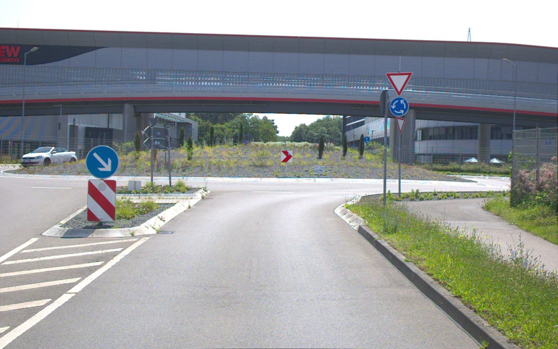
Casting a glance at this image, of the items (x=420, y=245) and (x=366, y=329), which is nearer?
(x=366, y=329)

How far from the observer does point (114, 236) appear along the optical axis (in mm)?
17342

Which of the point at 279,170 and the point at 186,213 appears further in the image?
the point at 279,170

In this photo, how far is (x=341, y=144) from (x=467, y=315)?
48.7m

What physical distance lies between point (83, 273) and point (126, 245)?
3.48 meters

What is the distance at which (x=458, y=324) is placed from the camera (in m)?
8.92

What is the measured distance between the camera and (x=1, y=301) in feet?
32.6

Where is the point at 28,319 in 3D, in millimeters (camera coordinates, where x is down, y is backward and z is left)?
(1322, -8908, 2219)

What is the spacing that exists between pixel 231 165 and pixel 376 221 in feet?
93.5

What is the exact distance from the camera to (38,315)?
912cm

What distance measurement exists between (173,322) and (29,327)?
1.31 meters

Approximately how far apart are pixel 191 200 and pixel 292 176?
47.7 ft

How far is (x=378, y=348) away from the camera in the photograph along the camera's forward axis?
303 inches

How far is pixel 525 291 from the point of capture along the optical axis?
893cm

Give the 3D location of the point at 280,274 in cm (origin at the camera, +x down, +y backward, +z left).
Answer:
(127, -1229, -3)

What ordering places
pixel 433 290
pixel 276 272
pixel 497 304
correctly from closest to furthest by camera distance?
pixel 497 304, pixel 433 290, pixel 276 272

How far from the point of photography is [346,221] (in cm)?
2125

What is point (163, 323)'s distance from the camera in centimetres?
875

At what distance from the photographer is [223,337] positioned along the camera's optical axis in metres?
8.11

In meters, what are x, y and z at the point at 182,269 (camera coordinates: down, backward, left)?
(1.25, -12.81, 1.21)

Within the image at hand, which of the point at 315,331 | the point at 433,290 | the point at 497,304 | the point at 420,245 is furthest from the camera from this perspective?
the point at 420,245

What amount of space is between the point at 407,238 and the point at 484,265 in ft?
12.8

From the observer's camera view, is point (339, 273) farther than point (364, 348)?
Yes
